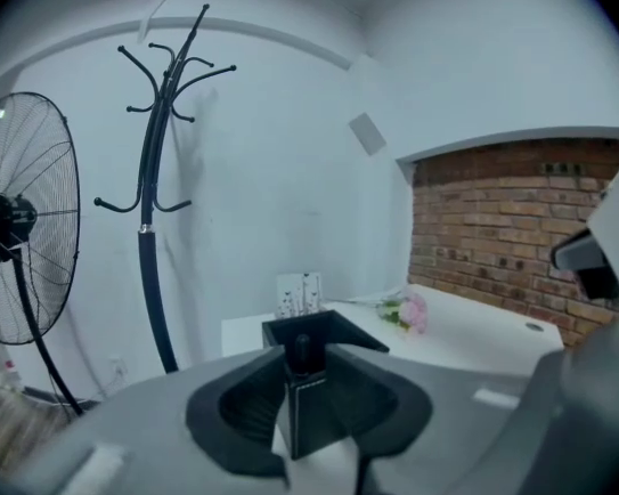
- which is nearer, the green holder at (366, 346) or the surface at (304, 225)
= not in this picture
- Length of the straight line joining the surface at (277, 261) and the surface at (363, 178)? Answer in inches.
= 26.4
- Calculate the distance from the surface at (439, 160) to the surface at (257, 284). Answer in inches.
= 43.7
